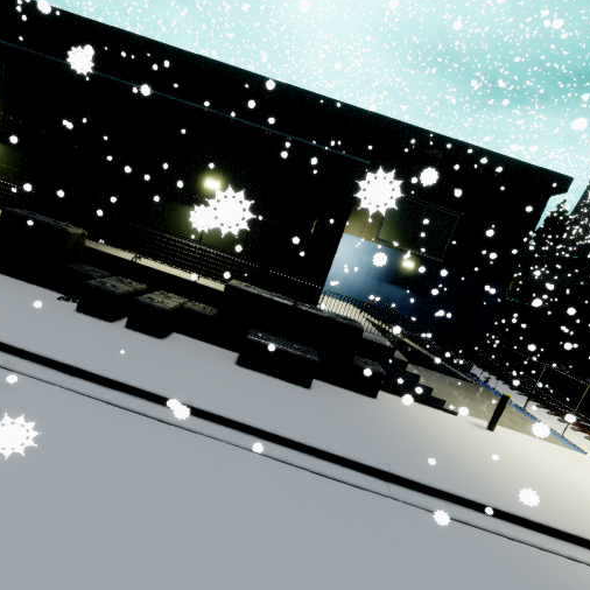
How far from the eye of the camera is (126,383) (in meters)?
6.43

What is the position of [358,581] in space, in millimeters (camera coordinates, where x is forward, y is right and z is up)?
(4253, 752, -3414)

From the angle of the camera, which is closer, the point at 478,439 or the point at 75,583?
the point at 75,583

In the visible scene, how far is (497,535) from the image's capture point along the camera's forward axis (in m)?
6.29

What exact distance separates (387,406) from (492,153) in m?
15.2

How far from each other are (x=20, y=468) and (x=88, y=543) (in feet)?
4.62

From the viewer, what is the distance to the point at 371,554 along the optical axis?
4.78 meters

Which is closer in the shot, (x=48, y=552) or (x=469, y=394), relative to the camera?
(x=48, y=552)

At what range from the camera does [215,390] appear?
7.44 meters

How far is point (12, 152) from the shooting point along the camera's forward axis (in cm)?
1243

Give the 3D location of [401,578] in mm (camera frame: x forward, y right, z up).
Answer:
(4544, 1338, -3587)

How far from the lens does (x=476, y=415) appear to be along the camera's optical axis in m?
12.8

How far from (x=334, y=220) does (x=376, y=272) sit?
367 inches

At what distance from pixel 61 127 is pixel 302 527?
13795 mm

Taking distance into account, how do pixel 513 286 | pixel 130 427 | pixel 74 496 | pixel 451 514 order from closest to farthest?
1. pixel 74 496
2. pixel 130 427
3. pixel 451 514
4. pixel 513 286

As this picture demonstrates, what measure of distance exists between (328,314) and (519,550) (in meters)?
6.31

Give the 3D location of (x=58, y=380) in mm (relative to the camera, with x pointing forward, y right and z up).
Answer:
(6106, -4104, -1494)

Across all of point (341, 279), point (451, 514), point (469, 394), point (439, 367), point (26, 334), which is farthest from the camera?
point (341, 279)

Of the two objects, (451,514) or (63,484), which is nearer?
(63,484)

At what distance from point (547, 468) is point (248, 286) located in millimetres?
9088

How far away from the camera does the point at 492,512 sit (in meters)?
6.32

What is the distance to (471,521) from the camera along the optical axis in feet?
20.7

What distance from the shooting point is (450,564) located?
16.8 ft
